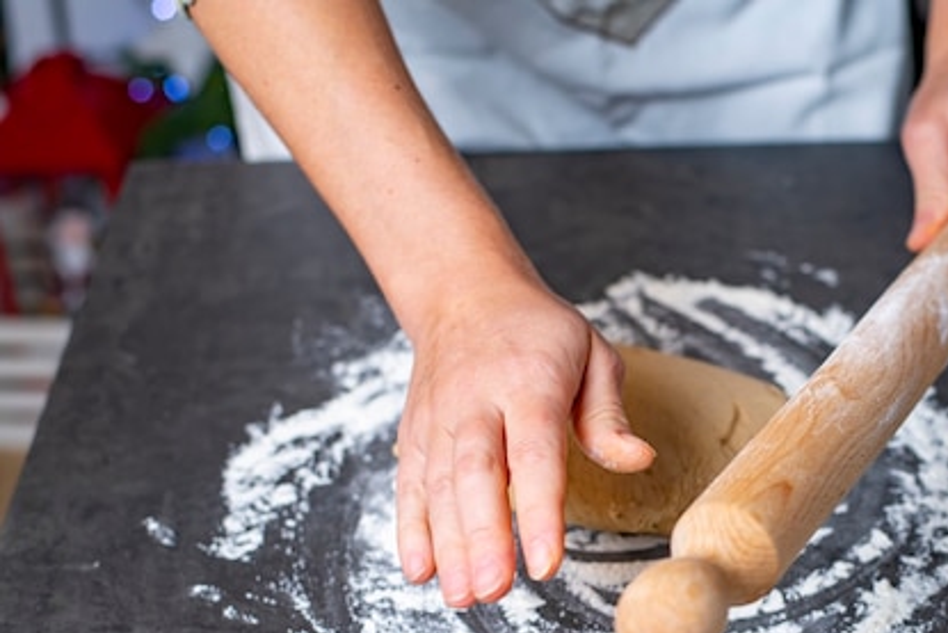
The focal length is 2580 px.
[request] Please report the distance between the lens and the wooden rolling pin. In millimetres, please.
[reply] 1005 millimeters.
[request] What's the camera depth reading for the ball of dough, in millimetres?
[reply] 1141 millimeters.
